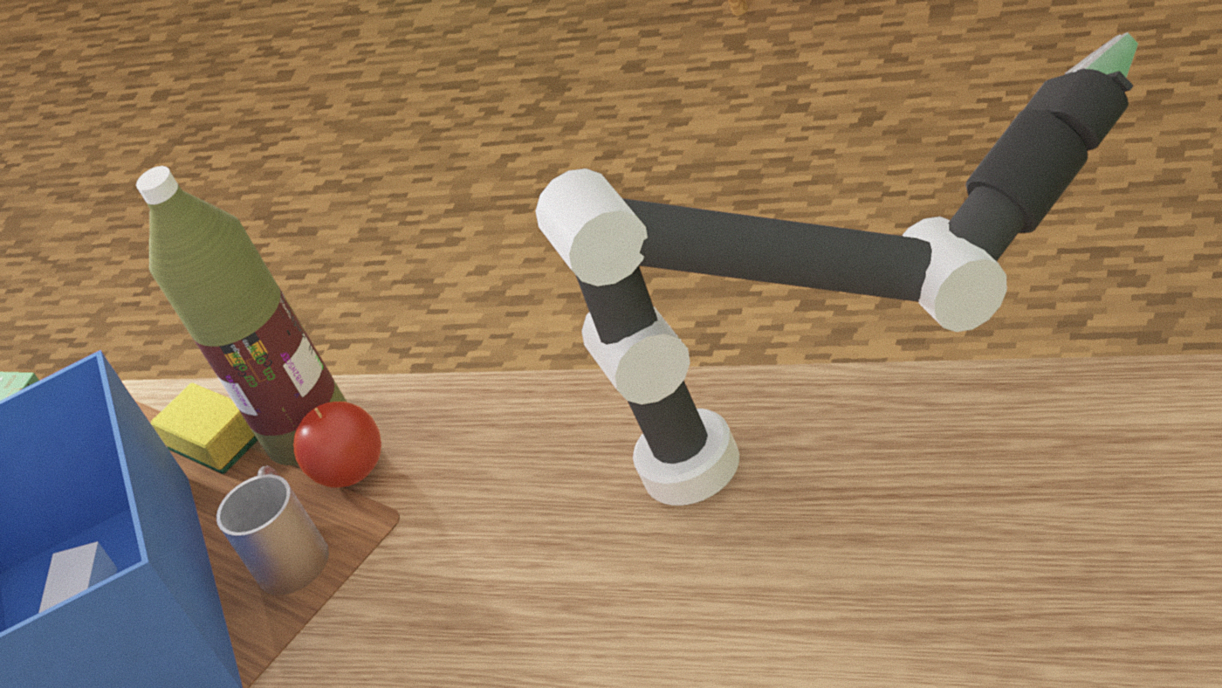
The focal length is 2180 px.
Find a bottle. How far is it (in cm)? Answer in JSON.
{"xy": [235, 313], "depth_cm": 187.3}
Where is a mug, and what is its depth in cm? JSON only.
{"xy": [272, 533], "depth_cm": 182.4}
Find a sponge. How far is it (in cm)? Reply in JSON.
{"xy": [205, 429], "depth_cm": 200.9}
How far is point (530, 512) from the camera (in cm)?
183.9
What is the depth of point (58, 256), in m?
3.931
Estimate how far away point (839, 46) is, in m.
3.569
